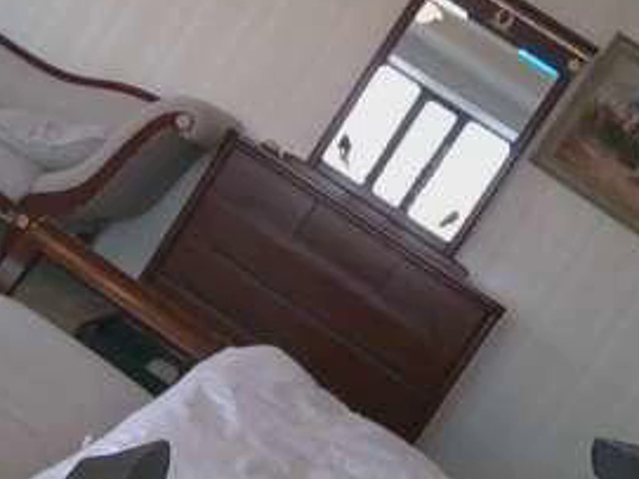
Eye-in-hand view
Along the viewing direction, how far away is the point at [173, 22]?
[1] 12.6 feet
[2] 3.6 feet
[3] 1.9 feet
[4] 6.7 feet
1
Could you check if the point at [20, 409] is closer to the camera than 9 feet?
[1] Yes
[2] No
1
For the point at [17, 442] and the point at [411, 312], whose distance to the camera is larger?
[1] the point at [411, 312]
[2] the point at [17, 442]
1
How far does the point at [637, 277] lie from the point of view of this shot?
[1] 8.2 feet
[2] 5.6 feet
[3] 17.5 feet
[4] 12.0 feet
4
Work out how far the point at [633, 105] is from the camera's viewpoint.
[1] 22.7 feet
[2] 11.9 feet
2
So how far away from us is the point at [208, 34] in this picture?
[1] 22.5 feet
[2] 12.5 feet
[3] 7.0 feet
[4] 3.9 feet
2
